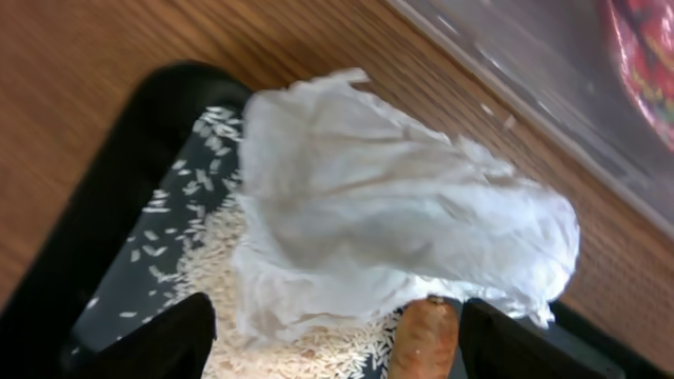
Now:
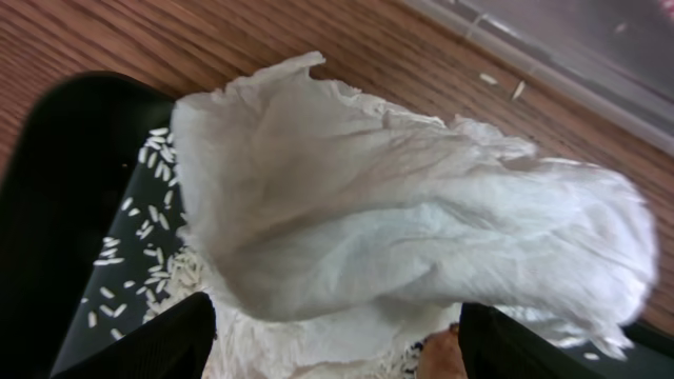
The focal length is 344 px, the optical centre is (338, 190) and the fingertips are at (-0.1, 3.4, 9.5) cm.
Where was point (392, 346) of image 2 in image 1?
[380, 307]
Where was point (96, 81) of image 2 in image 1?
[182, 68]
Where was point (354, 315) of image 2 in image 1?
[356, 277]
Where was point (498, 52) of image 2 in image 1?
[498, 90]
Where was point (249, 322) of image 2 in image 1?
[270, 274]
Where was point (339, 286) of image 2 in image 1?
[354, 251]
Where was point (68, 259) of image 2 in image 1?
[124, 203]
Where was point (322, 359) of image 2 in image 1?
[325, 310]
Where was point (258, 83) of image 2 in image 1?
[317, 89]
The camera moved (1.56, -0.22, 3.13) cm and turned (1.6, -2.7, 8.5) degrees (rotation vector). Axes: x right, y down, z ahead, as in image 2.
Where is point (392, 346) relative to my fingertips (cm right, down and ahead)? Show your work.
Same point in image 1: (380, 307)
Lens distortion: small
Corrected for the turn = (380, 307) rotated by (-1.6, 2.7, -8.5) degrees = (415, 310)
Shift in y = 310 − 346 = -36 px
Pixels from centre = 310 − 190 = 120 px
Depth = (focal length × move down − pixels from centre × move ahead) ÷ shift = (344 × (-0.22) − 120 × 3.13) ÷ (-36) = (-75.68 − 375.6) ÷ (-36) = -451.28 ÷ (-36) = 12.5 cm
Right of the camera = (x − centre x) × depth ÷ focal length = (392 − 338) × 12.5 ÷ 344 = 2.0 cm
Down from the camera = (y − centre y) × depth ÷ focal length = (346 − 190) × 12.5 ÷ 344 = 5.7 cm
From the fingertips = (right, down, depth) − fingertips = (2.0, 5.7, 12.5) − (-0.1, 3.4, 9.5) = (2.1, 2.3, 3.0) cm
Would the fingertips close on that exact spot? no
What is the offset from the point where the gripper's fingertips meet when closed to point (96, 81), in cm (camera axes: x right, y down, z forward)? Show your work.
Same point in image 1: (182, 68)
Lens distortion: small
Corrected for the turn = (182, 68) rotated by (-1.6, 2.7, -8.5) degrees = (187, 103)
Shift in x = 187 − 96 = 91 px
Pixels from centre = 187 − 338 = -151 px
Depth = (focal length × move right − pixels from centre × move ahead) ÷ shift = (344 × 1.56 − (-151) × 3.13) ÷ 91 = (536.64 − (-472.63)) ÷ 91 = 1009.27 ÷ 91 = 11.1 cm
Right of the camera = (x − centre x) × depth ÷ focal length = (96 − 338) × 11.1 ÷ 344 = -7.8 cm
Down from the camera = (y − centre y) × depth ÷ focal length = (81 − 190) × 11.1 ÷ 344 = -3.5 cm
From the fingertips = (right, down, depth) − fingertips = (-7.8, -3.5, 11.1) − (-0.1, 3.4, 9.5) = (-7.7, -6.9, 1.6) cm
Would the fingertips close on that exact spot? no
